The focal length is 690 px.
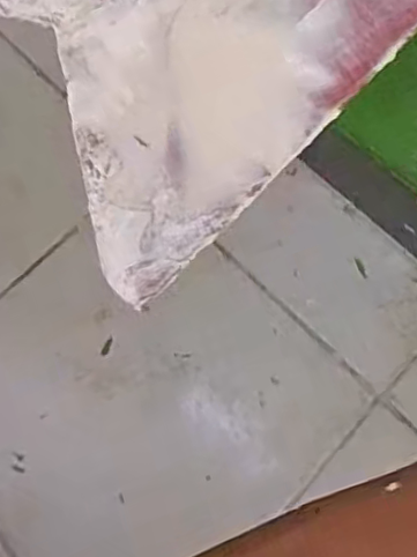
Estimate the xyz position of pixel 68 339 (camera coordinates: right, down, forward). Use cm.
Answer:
(-12.5, 5.1, 62.9)

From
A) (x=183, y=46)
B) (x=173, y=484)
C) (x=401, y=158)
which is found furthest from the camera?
(x=173, y=484)

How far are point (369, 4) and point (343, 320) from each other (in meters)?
0.436

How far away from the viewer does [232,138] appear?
0.238 metres

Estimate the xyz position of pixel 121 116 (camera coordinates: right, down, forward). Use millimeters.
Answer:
(-31, -58, 238)

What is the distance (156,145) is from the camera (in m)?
0.239

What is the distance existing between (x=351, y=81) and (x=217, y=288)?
1.355 ft

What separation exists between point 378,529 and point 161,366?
0.288 m

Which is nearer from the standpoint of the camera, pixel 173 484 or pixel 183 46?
pixel 183 46

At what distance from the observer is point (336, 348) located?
2.101ft

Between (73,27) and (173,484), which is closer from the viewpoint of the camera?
(73,27)

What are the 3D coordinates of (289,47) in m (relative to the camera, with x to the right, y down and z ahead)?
(0.029, -0.082, 0.237)

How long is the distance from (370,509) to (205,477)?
0.249 metres

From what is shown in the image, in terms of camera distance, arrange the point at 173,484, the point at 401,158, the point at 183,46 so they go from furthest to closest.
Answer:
the point at 173,484 → the point at 401,158 → the point at 183,46

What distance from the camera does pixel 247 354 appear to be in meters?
0.634

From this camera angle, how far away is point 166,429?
61.7cm

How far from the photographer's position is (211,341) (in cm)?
63.3

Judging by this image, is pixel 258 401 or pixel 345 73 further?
pixel 258 401

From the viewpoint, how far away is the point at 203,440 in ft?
2.019

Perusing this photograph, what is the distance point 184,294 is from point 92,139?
1.333 feet

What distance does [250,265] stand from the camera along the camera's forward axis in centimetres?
64.5

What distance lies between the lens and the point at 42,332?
0.629m
